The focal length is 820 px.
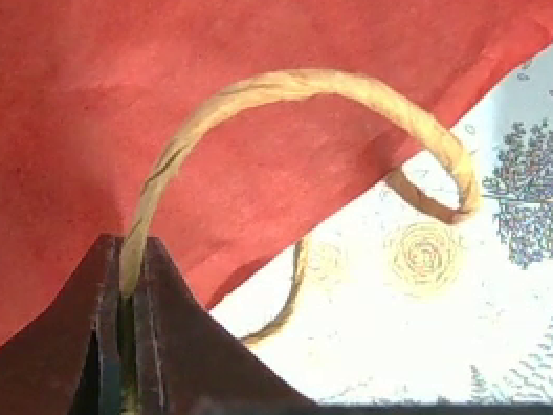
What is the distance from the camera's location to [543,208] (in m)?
0.36

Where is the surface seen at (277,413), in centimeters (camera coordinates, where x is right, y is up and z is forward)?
(0.0, -0.9, 3.5)

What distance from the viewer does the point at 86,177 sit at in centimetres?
20.5

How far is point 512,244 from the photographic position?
363 millimetres

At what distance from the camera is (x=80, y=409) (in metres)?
0.08

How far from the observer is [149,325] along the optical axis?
0.10 meters

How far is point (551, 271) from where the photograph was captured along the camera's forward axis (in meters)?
0.37

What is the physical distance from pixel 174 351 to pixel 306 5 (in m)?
0.13

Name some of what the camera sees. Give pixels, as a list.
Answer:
- tan handle (300, 84)

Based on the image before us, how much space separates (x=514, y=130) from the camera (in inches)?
13.75

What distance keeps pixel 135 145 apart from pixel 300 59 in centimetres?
4.7

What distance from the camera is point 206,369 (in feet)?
0.29

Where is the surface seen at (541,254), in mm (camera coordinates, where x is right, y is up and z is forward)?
(110, -19, 368)
